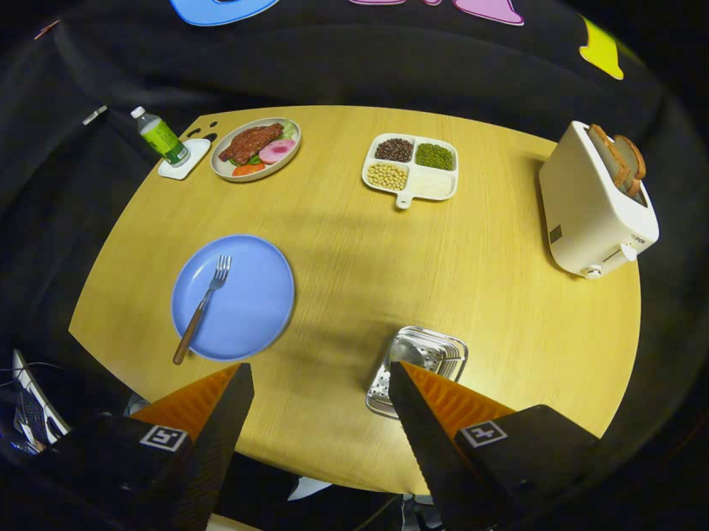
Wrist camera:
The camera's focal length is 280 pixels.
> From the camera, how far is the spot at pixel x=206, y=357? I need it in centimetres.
Somewhere near 31.6 centimetres.
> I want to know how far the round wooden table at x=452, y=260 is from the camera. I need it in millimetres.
Estimated at 369 millimetres.
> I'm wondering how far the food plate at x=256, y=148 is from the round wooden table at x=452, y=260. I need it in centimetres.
I get 43.6 centimetres.
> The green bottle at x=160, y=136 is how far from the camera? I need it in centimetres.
Maybe 44.0 centimetres.
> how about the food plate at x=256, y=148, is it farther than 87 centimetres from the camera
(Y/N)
N
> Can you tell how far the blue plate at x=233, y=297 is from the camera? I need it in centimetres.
The depth is 36.7 centimetres.
